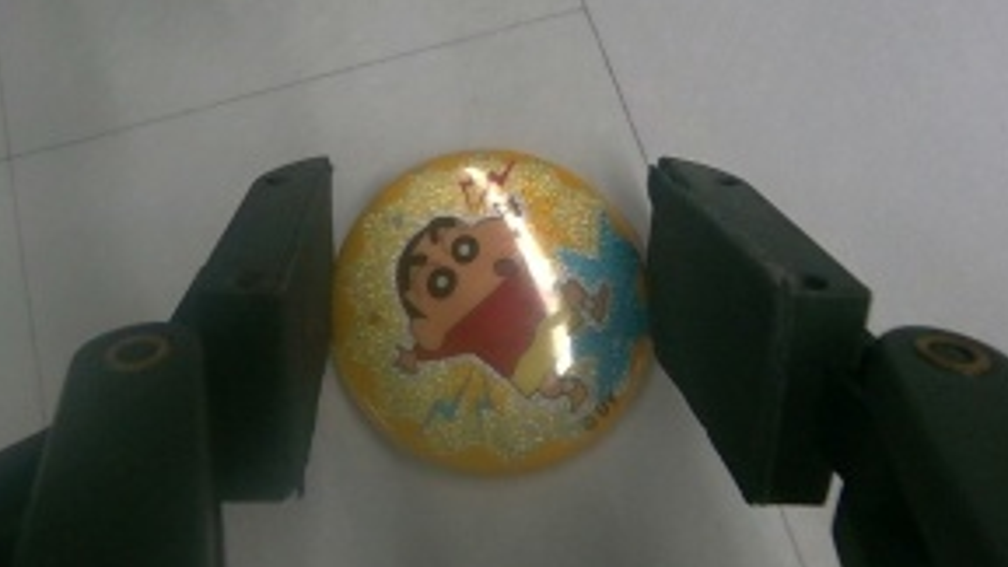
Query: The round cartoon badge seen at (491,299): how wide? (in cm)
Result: about 4.1cm
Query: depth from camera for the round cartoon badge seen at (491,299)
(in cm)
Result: about 10.3cm
